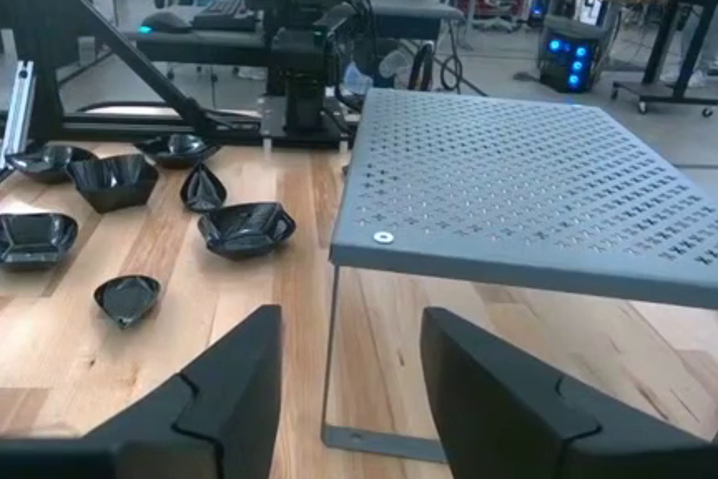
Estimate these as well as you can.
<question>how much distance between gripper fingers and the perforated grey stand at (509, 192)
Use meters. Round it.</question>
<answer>0.24 m</answer>
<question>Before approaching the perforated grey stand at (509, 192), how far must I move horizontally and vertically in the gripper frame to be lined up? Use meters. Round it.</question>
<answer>right 0.11 m, down 0.03 m</answer>
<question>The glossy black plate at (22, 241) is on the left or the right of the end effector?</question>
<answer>left</answer>
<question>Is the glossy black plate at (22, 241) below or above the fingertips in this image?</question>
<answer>above</answer>
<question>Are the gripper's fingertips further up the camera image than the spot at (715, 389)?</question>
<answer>yes</answer>
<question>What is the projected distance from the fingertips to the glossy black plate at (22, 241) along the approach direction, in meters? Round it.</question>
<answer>0.34 m</answer>
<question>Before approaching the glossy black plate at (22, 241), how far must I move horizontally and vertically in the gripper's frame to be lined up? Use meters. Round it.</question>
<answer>left 0.25 m, down 0.11 m</answer>
